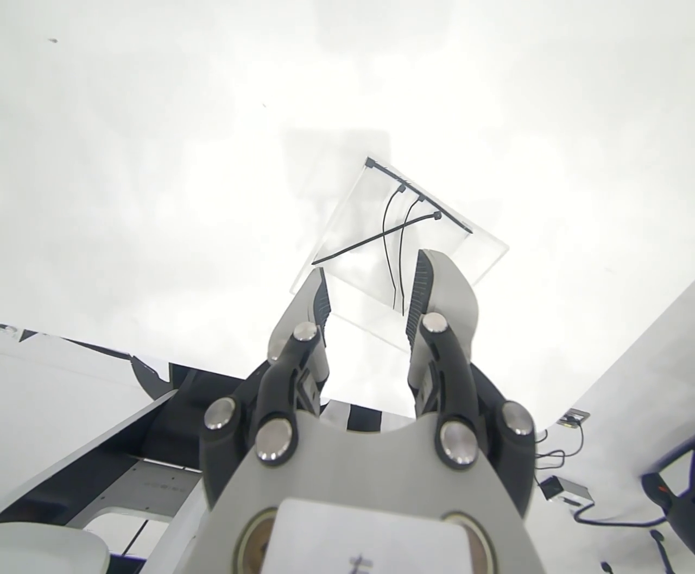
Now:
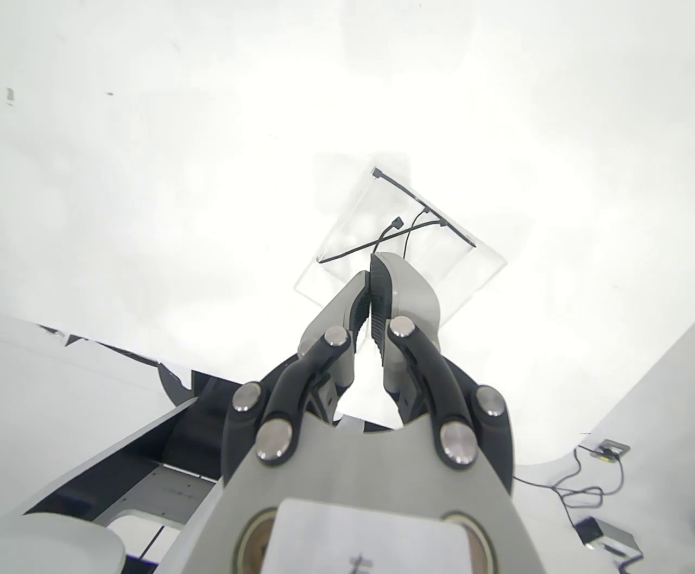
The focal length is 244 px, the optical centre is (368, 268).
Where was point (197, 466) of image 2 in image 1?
[180, 458]
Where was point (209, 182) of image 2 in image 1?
[181, 160]
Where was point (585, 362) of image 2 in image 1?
[569, 345]
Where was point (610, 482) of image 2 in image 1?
[571, 445]
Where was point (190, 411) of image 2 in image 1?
[170, 404]
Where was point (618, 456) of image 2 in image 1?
[579, 422]
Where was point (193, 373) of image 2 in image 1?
[171, 365]
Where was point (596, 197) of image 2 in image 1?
[594, 185]
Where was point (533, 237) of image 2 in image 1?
[530, 225]
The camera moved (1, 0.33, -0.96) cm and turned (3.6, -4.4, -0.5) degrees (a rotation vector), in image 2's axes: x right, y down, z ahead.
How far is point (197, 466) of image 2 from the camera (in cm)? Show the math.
Same point in image 1: (180, 458)
Lens distortion: small
With the camera's turn undone = (180, 458) rotated by (-3.6, 4.4, 0.5) degrees = (198, 471)
Shift in y = 471 - 466 = 5 px, too small to triangulate
Estimated depth ≈ 55.5 cm
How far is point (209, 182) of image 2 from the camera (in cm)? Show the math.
Same point in image 1: (181, 160)
Lens distortion: small
With the camera's turn undone = (181, 160) rotated by (-3.6, 4.4, 0.5) degrees = (214, 181)
Shift in x = 214 - 209 = 5 px, too small to triangulate
Estimated depth ≈ 18.0 cm
